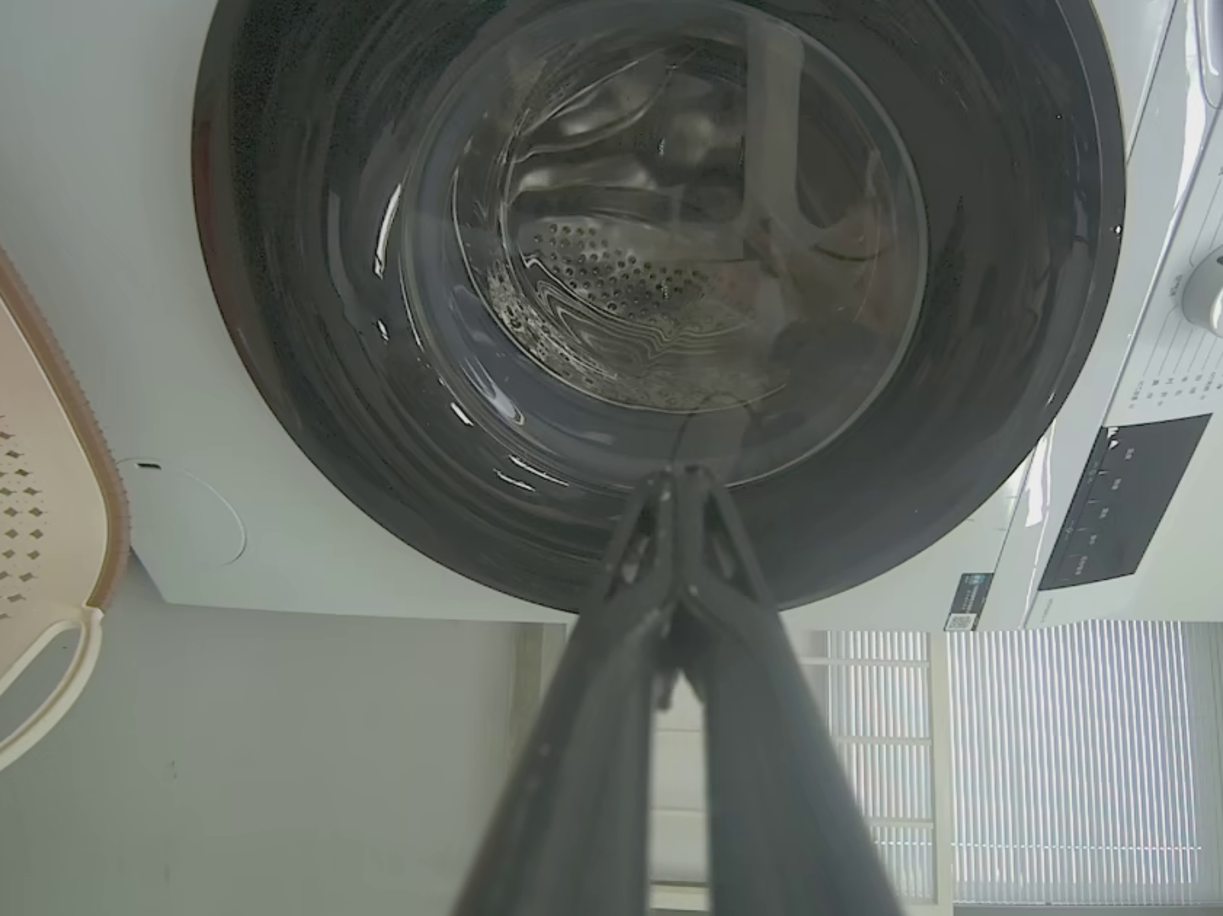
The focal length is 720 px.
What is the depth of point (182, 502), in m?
0.557
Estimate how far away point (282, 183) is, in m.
0.383
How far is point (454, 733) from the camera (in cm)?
140.4
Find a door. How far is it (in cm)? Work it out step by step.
Position in the image: (317, 383)
Opposite edges: (210, 277), (1113, 277)
Size in pixels = 1113 − 210 = 903 px
Physical size ≈ 50.3 cm
Distance = focal length × physical size ÷ size in pixels = 720 × 50.3 ÷ 903 = 40.1 cm
